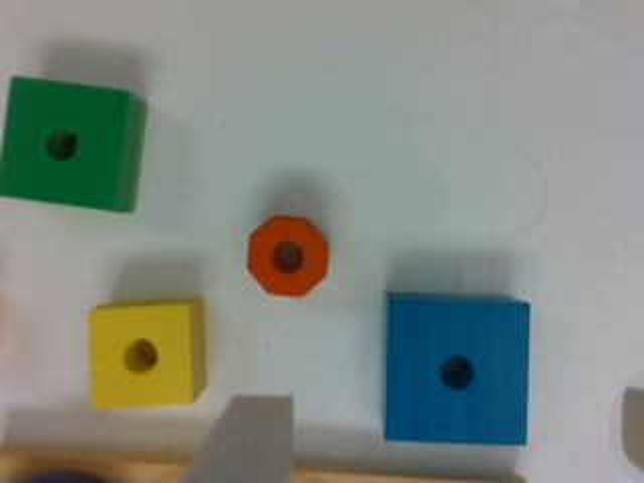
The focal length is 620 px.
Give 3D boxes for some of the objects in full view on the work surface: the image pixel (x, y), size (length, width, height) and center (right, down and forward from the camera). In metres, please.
1. blue square block: [457, 367]; [0.071, 0.069, 0.029]; [0.066, 0.062, 0.316] m
2. yellow square block: [149, 353]; [0.052, 0.051, 0.030]; [-0.087, 0.055, 0.319] m
3. orange octagonal block: [286, 256]; [0.039, 0.038, 0.029]; [-0.017, 0.007, 0.317] m

